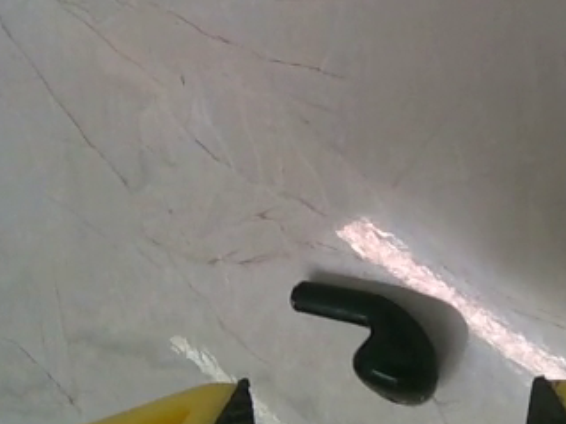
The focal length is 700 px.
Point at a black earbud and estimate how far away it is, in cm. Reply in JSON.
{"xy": [396, 361], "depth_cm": 12.0}
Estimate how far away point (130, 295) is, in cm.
16.4
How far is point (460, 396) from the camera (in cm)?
12.6
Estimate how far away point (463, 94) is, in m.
0.115
